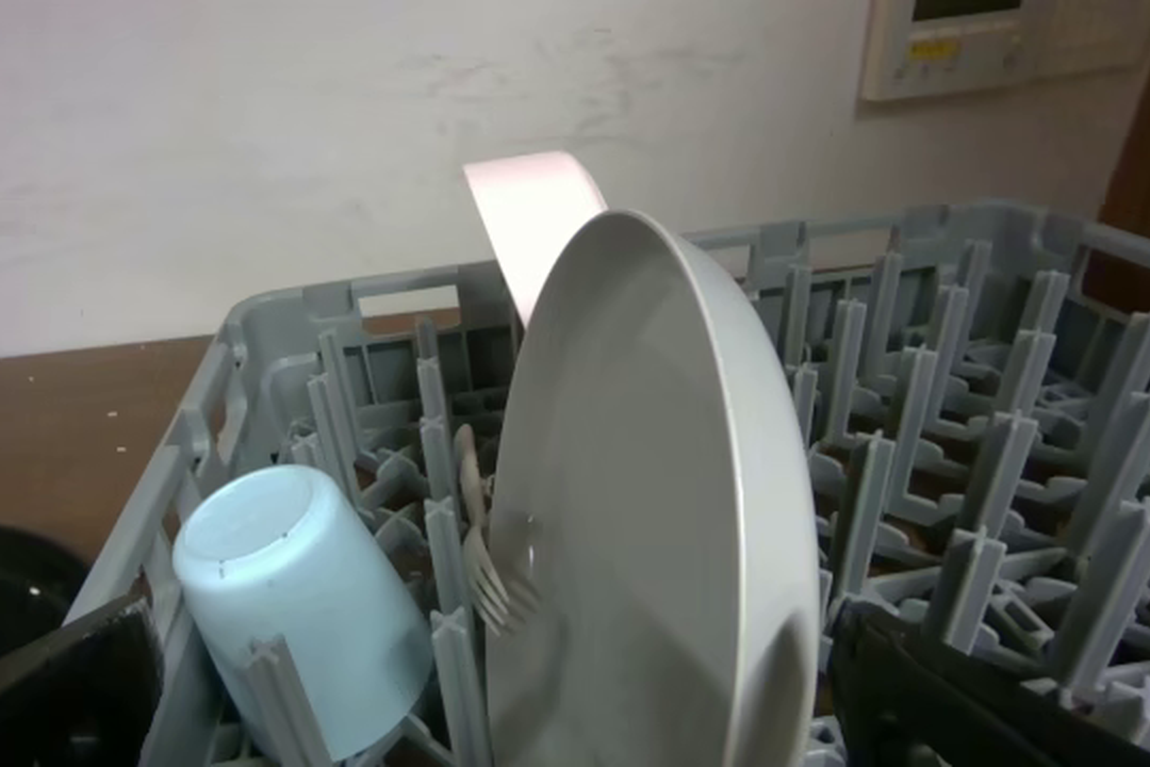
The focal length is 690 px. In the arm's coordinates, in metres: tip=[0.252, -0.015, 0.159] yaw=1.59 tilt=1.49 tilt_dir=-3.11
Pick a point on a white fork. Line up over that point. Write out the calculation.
White fork: pixel (503, 610)
Going straight down, the gripper lands: below the picture
Error right in the picture: about -0.008 m
Error up in the picture: about 0.118 m
Picture right, in the arm's axes = (cos(yaw), sin(yaw)) = (cos(1.59), sin(1.59)) = (-0.019, 1.000)
Picture up, in the arm's axes = (-sin(yaw), cos(yaw)) = (-1.000, -0.019)
Move = error right * picture right + error up * picture up = -0.008 * (-0.019, 1.000) + 0.118 * (-1.000, -0.019) = (-0.118, -0.010) m
Goal = tip + move = (0.252, -0.015) + (-0.118, -0.010) = (0.134, -0.025) m
Distance to move = sqrt((-0.118)^2 + (-0.010)^2) = 0.118 m
Already lined up (within 0.02 m)? 0.118 >= 0.02, so no
